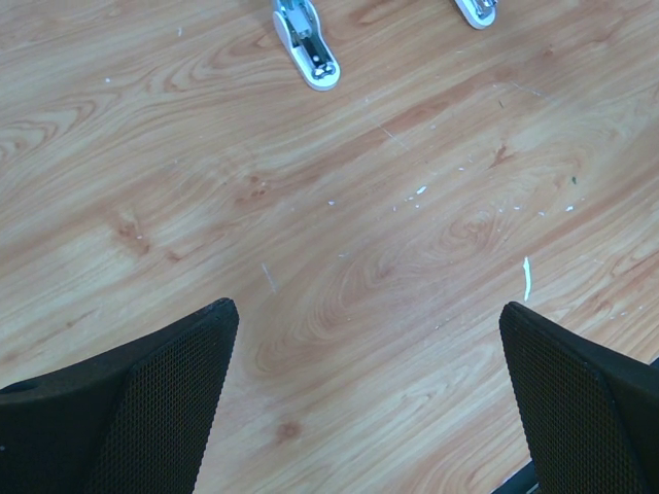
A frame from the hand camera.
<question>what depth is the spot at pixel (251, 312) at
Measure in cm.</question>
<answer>31.3cm</answer>
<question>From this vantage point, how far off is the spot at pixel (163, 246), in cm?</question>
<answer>31.6cm</answer>
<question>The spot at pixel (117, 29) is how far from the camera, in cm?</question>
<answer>34.4cm</answer>
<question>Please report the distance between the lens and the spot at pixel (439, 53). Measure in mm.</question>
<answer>363mm</answer>
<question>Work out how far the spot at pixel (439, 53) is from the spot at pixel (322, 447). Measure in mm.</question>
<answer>318mm</answer>
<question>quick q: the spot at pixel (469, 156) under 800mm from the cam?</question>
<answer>yes</answer>
